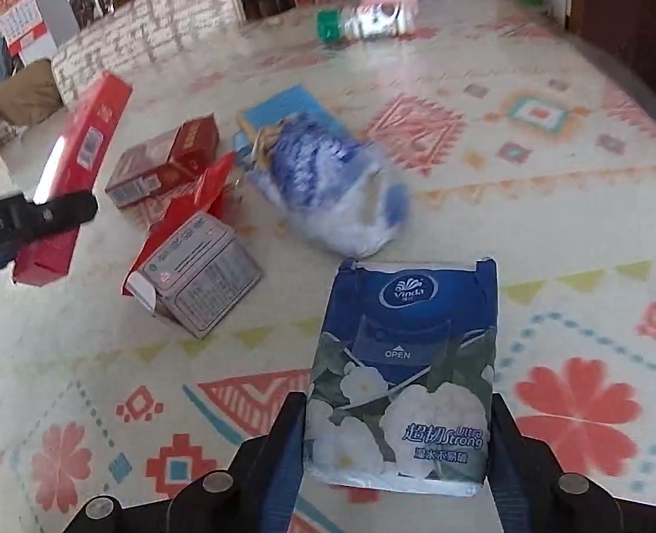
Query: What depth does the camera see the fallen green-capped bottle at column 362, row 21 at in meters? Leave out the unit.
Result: 0.386
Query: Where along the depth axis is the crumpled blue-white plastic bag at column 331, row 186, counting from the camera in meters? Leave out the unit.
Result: 0.189
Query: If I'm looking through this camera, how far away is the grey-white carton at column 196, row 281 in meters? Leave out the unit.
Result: 0.178
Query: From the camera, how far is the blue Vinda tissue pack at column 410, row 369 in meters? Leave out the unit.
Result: 0.107
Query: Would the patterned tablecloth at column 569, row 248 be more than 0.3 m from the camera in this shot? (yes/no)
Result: No.
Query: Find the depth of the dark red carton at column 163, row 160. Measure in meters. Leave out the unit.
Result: 0.282
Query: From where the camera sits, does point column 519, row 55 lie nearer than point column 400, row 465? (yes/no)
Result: No.
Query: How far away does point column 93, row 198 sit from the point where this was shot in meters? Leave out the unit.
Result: 0.201
